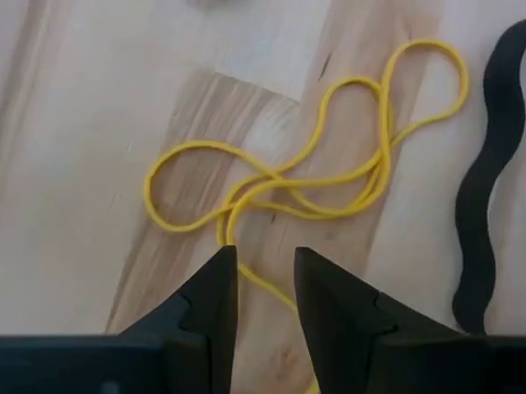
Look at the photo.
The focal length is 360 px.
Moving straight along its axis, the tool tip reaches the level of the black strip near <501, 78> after 4.7 cm.
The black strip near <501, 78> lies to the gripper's right.
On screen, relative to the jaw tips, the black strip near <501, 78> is higher.
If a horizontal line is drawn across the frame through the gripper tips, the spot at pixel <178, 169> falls above it.
